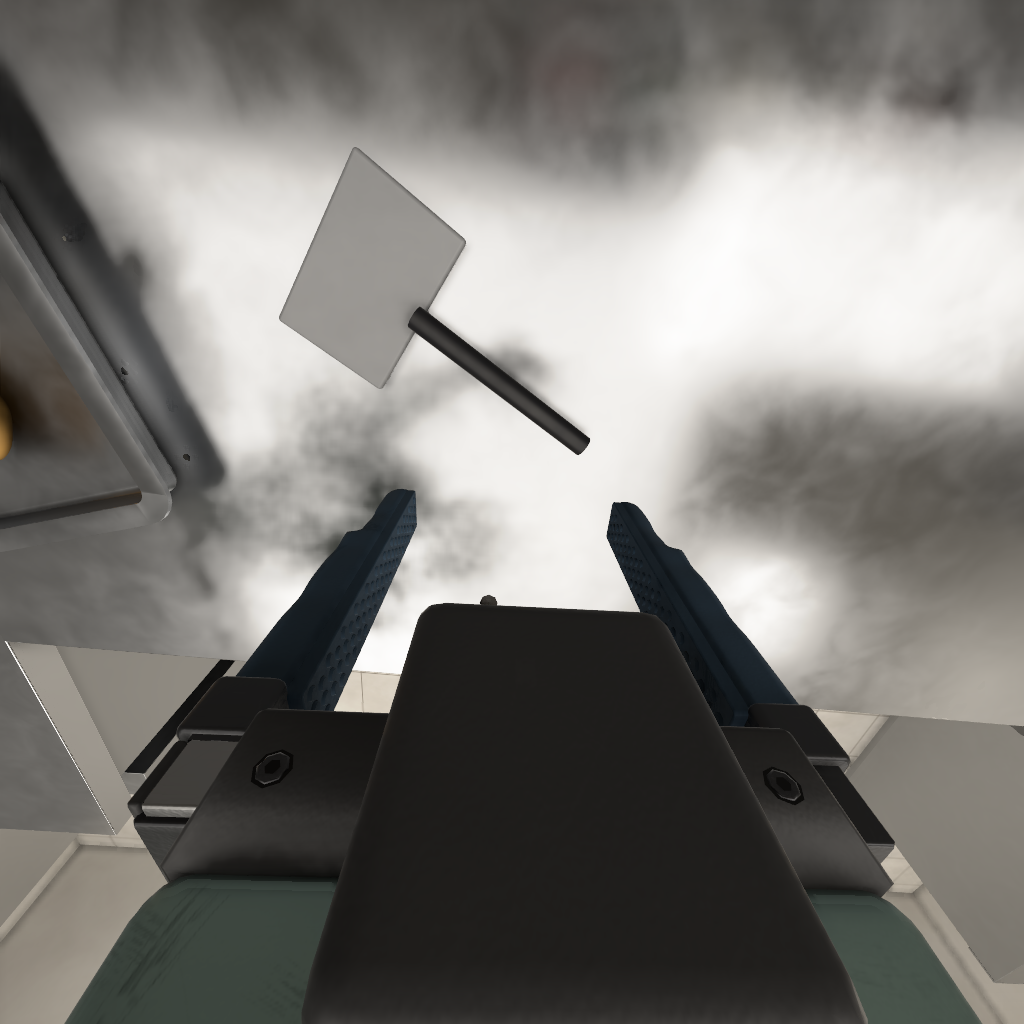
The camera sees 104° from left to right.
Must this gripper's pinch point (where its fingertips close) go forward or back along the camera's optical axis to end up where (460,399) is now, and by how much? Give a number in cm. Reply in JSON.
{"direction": "forward", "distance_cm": 17.4}

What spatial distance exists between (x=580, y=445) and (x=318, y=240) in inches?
9.66

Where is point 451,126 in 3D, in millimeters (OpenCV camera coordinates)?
(-40, -256, 265)

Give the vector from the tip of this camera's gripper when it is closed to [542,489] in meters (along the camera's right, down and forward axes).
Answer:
(0.028, -0.022, 0.210)

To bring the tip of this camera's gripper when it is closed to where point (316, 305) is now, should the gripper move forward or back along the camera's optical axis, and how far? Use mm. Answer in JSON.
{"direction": "forward", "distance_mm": 135}

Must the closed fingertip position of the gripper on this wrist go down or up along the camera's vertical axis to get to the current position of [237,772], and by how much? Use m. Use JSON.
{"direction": "down", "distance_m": 0.032}

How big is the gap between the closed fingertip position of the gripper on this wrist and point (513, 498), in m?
0.214

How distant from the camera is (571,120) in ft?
0.866

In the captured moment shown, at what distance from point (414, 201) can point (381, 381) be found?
0.413 ft

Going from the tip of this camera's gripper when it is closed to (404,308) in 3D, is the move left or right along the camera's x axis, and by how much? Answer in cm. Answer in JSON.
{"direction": "left", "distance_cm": 8.3}

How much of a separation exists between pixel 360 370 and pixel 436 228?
0.118 metres

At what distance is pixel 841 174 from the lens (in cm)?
27.7

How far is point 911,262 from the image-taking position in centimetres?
29.9

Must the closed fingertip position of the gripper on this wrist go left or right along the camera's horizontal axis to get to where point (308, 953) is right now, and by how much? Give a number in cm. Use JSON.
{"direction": "left", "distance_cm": 1.9}

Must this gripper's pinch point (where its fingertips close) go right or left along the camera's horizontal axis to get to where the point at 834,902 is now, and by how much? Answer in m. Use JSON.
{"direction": "right", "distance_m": 0.034}

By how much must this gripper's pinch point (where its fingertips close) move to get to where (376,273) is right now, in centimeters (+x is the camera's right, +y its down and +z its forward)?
(-10.1, -17.7, 12.6)

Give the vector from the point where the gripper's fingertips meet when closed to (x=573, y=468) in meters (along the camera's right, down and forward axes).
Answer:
(0.056, -0.041, 0.201)

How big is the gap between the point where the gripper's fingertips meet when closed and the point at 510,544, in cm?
23.8

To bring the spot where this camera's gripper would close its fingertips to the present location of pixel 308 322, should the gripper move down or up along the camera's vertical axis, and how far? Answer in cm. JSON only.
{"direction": "up", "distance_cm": 14.7}

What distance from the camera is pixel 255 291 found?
0.307 meters
